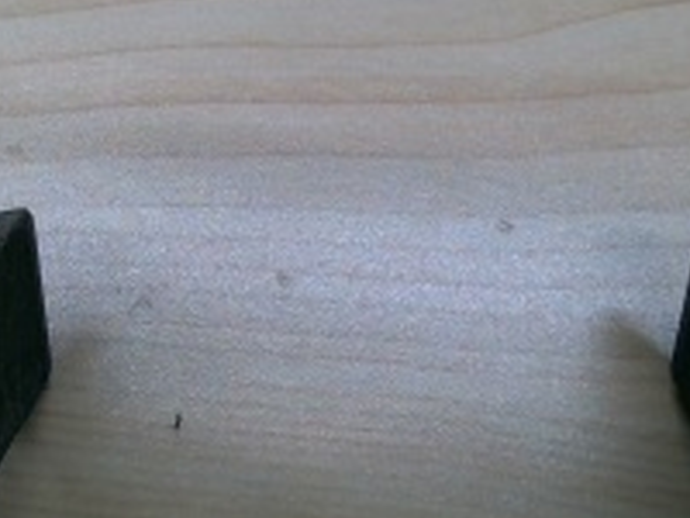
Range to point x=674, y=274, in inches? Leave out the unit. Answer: 4.3
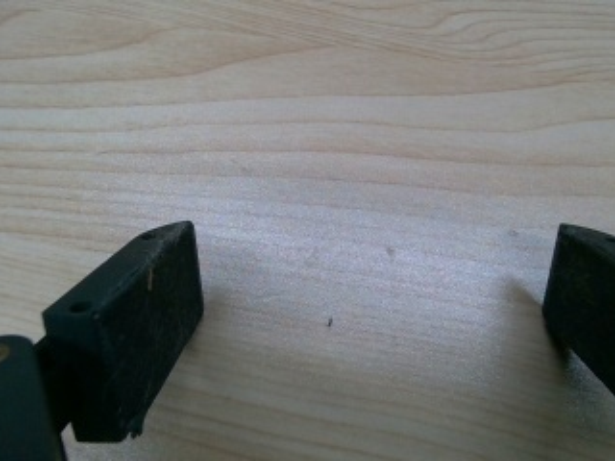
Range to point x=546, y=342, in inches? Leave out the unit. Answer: 3.6
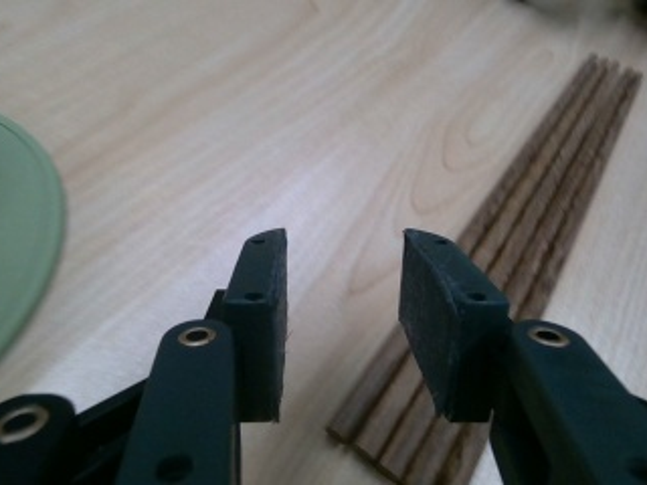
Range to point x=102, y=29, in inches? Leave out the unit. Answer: 8.7
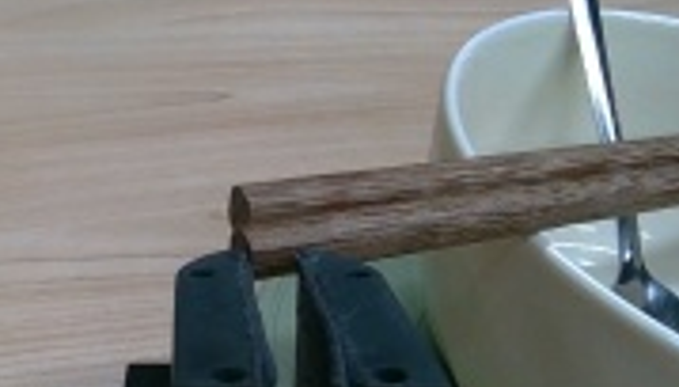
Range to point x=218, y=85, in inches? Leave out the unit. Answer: 10.8
